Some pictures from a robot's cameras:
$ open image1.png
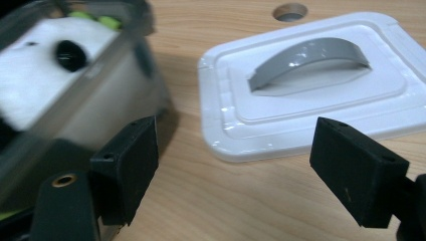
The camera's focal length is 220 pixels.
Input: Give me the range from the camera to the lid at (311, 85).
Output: 22.9 centimetres
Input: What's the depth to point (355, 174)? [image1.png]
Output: 7.4 centimetres
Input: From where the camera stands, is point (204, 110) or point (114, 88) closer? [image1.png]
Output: point (114, 88)
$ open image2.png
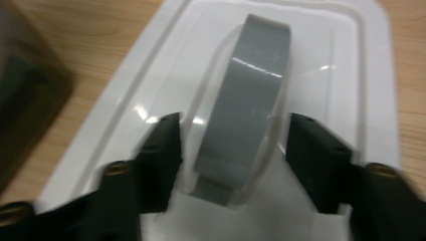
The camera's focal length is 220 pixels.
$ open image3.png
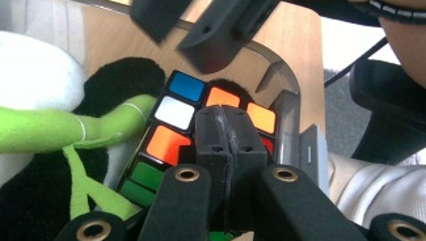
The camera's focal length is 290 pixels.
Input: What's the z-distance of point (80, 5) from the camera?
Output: 16.8 centimetres
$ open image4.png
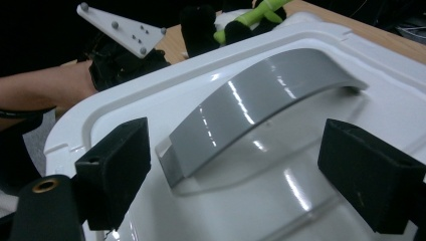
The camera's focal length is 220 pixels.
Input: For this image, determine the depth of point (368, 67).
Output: 16.4 centimetres
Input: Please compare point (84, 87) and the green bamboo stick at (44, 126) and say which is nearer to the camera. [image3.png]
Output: the green bamboo stick at (44, 126)
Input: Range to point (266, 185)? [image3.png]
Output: 6.9 centimetres
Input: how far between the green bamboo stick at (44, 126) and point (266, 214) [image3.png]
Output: 8.9 centimetres
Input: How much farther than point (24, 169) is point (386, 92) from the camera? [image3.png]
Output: 22.3 centimetres
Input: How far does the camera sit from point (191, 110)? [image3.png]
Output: 11.2 centimetres
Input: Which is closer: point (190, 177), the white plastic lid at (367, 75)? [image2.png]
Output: point (190, 177)
